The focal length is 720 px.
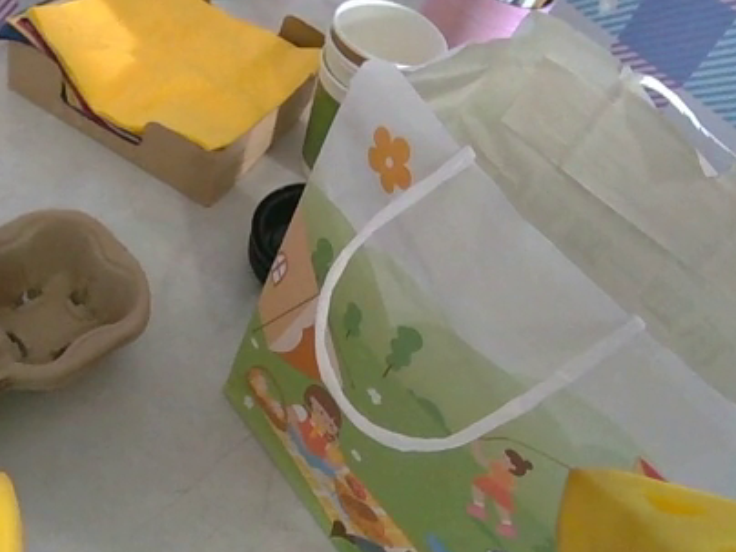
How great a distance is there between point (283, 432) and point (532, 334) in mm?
213

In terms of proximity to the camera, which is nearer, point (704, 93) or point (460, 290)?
point (460, 290)

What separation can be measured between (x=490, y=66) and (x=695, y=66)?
0.507 metres

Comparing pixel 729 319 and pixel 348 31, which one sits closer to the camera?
pixel 729 319

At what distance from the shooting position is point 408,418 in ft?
1.034

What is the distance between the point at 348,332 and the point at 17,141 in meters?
0.359

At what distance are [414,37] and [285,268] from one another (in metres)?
0.258

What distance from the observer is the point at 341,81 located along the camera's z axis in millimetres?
519

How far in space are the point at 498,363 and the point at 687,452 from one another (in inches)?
2.49

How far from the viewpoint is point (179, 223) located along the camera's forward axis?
53.1 centimetres

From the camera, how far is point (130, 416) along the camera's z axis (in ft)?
1.393

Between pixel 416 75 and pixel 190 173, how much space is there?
28.2 centimetres

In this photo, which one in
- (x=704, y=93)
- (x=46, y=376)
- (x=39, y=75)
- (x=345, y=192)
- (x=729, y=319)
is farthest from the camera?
(x=704, y=93)

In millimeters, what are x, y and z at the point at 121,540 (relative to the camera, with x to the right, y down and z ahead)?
(-133, 143, 380)

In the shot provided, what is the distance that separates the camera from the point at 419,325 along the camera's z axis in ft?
0.941

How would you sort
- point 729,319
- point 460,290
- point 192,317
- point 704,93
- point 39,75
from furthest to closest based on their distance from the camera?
1. point 704,93
2. point 39,75
3. point 192,317
4. point 729,319
5. point 460,290

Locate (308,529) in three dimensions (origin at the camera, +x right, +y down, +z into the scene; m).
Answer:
(-0.035, 0.147, 0.422)

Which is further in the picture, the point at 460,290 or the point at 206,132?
the point at 206,132

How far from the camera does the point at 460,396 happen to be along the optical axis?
0.285 meters

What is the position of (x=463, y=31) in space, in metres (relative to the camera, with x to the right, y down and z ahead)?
(0.080, -0.206, 0.606)

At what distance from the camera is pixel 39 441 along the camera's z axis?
1.298ft

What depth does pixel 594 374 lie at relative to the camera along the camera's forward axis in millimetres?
232

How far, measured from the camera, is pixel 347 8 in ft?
1.731
